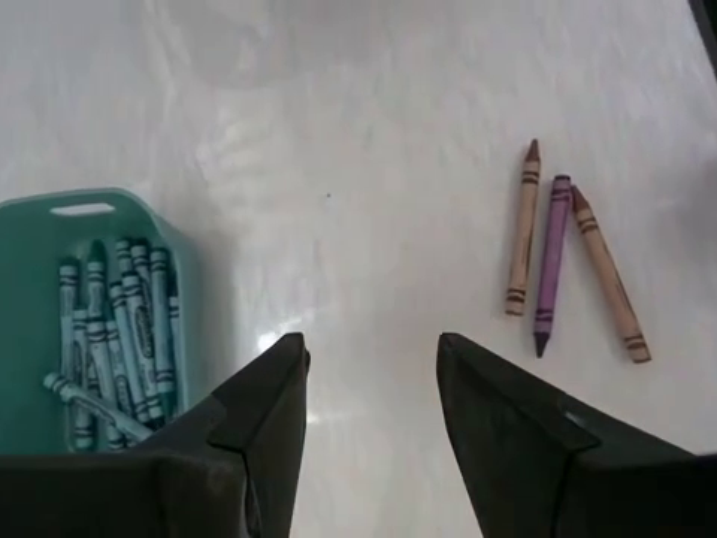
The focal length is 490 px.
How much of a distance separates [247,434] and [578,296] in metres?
0.227

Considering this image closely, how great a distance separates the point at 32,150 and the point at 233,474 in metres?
0.329

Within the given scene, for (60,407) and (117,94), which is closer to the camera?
(60,407)

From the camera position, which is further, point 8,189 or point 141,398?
point 8,189

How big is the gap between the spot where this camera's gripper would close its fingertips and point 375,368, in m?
0.150

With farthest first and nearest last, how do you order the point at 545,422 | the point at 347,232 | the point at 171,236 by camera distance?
the point at 347,232, the point at 171,236, the point at 545,422

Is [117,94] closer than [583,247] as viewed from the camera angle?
No

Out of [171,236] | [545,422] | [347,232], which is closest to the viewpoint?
[545,422]

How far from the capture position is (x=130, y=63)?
29.9cm

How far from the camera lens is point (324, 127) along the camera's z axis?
0.918ft

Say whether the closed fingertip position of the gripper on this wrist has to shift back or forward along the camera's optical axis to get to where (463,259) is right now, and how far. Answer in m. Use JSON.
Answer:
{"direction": "forward", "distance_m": 0.151}

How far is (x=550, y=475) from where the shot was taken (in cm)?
6.3

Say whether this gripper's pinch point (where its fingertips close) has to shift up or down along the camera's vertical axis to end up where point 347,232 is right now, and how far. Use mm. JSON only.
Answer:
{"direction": "up", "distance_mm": 40}

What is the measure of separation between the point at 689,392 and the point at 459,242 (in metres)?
0.129

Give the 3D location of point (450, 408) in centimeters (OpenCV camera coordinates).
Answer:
(1.8, 2.8, 9.7)

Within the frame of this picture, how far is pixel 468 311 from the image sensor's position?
0.256 m

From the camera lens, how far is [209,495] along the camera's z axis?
0.152 ft

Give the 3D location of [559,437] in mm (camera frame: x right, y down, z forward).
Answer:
(26, 22, 63)

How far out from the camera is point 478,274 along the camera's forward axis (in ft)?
0.848

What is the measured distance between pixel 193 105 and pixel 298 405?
25.4 centimetres

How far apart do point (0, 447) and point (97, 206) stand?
0.426 feet

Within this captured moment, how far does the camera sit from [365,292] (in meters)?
0.263

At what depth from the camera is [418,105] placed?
0.276 meters

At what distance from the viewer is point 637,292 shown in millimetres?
249

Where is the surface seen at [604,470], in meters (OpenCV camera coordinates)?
(0.026, 0.022, 0.053)

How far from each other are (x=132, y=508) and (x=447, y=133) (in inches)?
10.35

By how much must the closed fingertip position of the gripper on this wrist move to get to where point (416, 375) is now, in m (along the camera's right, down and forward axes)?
(0.027, 0.035, 0.144)
